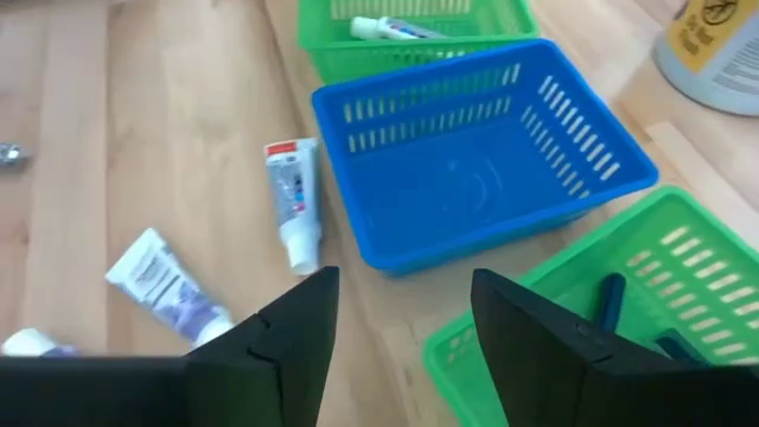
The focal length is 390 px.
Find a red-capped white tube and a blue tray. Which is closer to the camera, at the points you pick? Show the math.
Red-capped white tube: pixel (291, 203), depth: about 22.9 cm
Blue tray: pixel (476, 166), depth: about 25.8 cm
Depths: 22.9 < 25.8
Closer to the camera: red-capped white tube
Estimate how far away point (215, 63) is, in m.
0.312
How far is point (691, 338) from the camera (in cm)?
20.2
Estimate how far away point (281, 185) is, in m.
0.242
